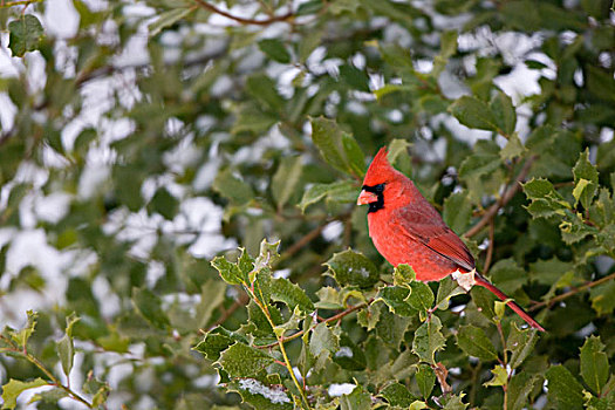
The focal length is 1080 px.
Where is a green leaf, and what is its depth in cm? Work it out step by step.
Location: (67, 346)
Edge pixels: (65, 374), (72, 313)
Apparent size = √((72 − 65)² + (374 − 313)²) = 61 px
Real size ≈ 5.5 cm
Depth = focal length × real size / apparent size = 1080 × 5.5 / 61 = 97.4 cm
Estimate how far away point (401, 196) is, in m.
0.88
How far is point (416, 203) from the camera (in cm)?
88.9
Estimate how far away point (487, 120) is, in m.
1.02
